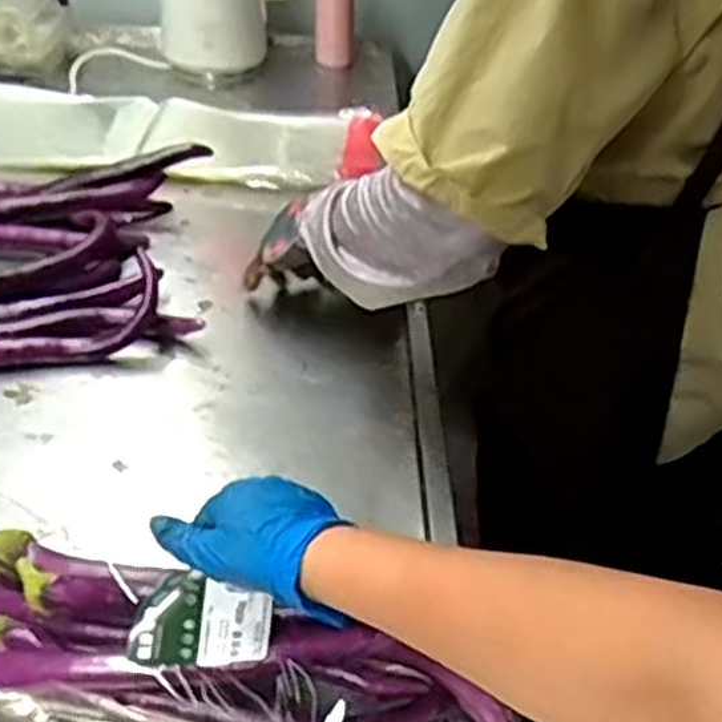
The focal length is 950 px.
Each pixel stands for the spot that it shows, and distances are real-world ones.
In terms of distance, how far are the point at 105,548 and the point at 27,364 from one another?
0.227 m

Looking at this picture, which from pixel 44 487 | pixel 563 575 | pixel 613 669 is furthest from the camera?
pixel 44 487

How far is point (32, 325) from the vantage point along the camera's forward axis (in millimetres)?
884

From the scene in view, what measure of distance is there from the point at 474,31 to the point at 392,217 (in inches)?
5.34

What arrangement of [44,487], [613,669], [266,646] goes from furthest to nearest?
[44,487] → [266,646] → [613,669]

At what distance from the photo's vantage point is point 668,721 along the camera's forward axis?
34.9cm

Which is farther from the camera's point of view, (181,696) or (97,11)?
(97,11)

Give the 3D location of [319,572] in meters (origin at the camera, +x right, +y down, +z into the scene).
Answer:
(-0.021, 0.107, 0.483)

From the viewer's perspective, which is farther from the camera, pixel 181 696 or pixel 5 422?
pixel 5 422

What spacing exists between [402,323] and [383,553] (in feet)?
1.540

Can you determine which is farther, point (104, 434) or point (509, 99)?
point (104, 434)

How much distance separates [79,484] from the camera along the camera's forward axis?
2.483 ft

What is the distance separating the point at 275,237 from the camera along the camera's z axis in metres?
0.907

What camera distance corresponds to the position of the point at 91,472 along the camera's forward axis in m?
0.765

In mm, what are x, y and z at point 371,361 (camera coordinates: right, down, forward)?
(10, 0, 886)

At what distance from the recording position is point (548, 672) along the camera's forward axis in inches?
15.20

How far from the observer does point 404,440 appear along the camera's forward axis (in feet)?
2.627

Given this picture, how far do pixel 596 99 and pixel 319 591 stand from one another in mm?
361

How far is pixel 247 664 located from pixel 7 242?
2.019 feet

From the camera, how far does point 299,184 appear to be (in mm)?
1159

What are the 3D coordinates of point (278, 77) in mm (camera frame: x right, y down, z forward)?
(-131, -454, 1553)

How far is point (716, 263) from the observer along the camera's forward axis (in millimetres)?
794

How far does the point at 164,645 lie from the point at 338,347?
40.6 cm
